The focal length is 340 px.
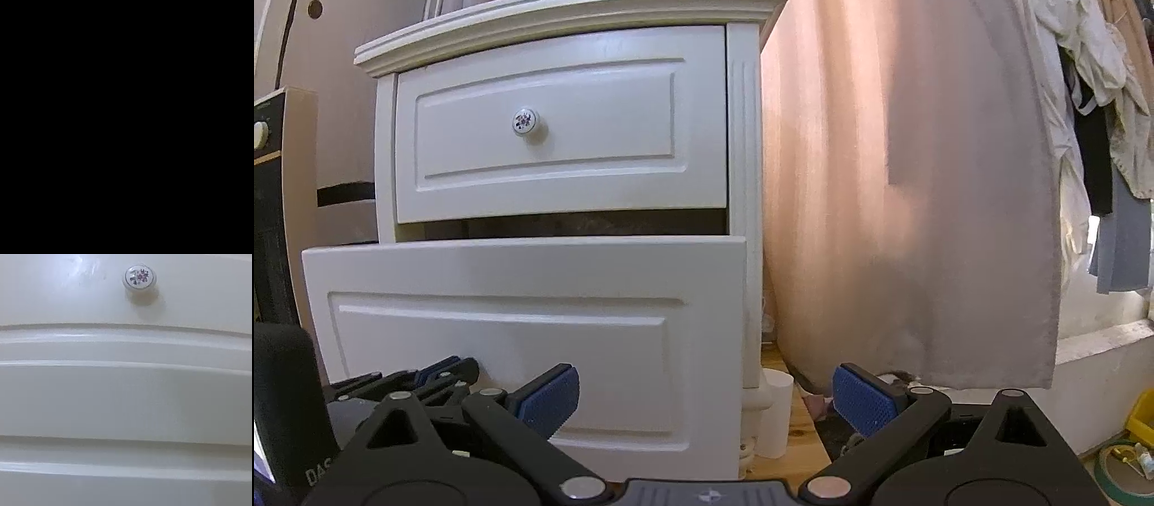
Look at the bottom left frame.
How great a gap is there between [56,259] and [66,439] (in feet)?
0.817

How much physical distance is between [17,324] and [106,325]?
89 mm

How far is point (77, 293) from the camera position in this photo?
1.095 feet

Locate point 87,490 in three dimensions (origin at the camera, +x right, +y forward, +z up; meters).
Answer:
(-0.017, 0.145, -0.048)

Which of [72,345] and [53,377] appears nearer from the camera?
[53,377]

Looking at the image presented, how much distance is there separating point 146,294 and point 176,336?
0.051m

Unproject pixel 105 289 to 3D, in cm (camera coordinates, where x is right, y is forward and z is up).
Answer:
(-2.1, 33.4, 9.0)

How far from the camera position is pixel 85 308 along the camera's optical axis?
13.08 inches

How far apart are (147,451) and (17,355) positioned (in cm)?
22.3

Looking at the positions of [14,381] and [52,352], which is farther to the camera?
[52,352]

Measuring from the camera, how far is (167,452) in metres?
0.146

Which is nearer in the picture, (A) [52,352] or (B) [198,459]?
(B) [198,459]

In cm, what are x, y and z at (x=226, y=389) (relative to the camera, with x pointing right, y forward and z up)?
(4.3, 14.6, -0.3)

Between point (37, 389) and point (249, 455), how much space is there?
0.099m

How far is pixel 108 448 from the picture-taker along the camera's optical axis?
0.146 metres

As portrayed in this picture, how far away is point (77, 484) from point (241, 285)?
27.6 cm

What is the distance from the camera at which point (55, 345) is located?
1.079ft

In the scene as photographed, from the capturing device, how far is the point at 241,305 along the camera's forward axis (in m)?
0.332

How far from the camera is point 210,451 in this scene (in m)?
0.146

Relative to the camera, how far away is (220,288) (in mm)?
333

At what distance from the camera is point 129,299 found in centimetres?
33.3
